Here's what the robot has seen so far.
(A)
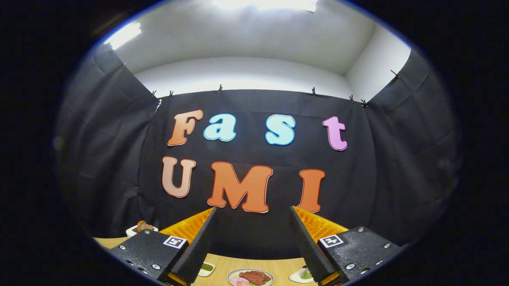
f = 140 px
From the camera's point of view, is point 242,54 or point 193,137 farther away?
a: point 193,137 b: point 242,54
b: point 242,54

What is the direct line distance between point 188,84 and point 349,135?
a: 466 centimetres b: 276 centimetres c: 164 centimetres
c: 164 centimetres

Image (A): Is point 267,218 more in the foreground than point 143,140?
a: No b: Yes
b: Yes

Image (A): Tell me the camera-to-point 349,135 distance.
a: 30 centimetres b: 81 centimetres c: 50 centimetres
b: 81 centimetres

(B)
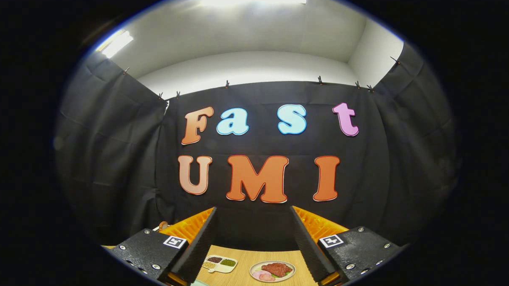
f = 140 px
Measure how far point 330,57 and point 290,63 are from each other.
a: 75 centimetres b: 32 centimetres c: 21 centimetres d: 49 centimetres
a: 75 centimetres

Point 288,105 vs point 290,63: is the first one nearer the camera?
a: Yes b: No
a: Yes

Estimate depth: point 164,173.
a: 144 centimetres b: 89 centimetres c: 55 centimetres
b: 89 centimetres

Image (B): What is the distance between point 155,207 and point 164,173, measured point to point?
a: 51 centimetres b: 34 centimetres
b: 34 centimetres

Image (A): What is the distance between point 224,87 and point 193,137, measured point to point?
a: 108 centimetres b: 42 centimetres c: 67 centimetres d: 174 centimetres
c: 67 centimetres

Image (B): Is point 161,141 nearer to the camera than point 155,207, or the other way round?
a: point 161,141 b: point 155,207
b: point 155,207

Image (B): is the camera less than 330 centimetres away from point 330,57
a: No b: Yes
b: Yes

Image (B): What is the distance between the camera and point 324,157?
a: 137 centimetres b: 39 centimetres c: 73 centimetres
c: 73 centimetres

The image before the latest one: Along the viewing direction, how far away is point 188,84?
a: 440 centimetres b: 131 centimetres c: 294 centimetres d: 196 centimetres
b: 131 centimetres

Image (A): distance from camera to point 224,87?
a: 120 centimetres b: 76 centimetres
a: 120 centimetres

